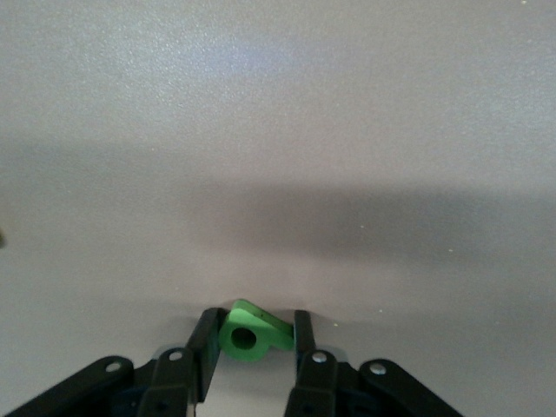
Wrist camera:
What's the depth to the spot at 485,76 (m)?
0.132 m.

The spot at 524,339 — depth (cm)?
That's 15.4 cm.

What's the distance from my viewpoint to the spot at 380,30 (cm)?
13.1 cm from the camera.

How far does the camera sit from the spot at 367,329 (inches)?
Depth: 6.1 in.

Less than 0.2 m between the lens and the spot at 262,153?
Yep

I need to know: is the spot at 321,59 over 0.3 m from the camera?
Nope

